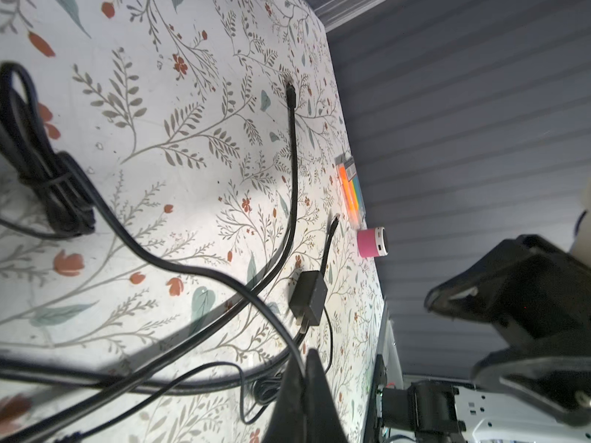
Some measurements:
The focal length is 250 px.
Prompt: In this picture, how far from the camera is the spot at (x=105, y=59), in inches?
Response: 5.7

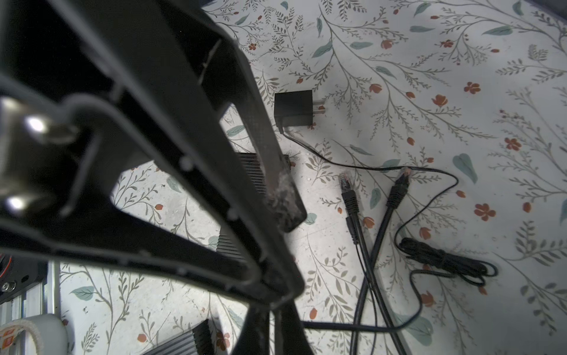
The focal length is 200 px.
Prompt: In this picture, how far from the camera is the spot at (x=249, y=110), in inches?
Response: 3.4

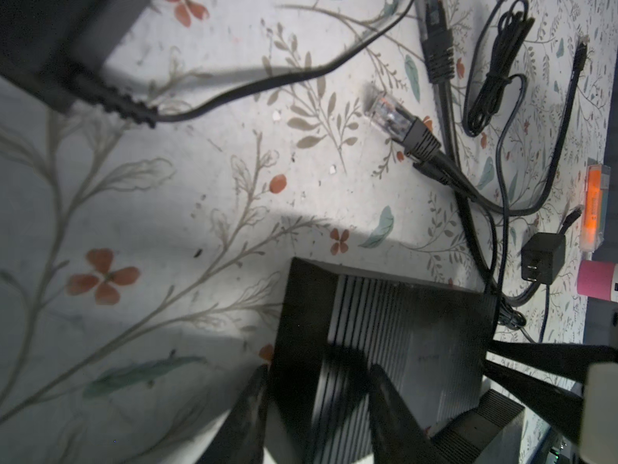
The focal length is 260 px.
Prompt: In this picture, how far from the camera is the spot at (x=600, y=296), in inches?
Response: 17.2

